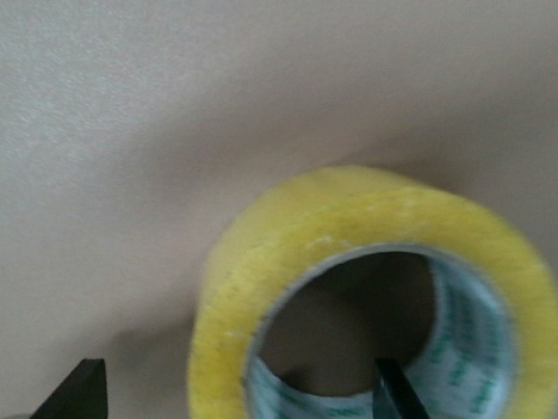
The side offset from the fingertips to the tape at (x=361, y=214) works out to 1.3 in to the right.
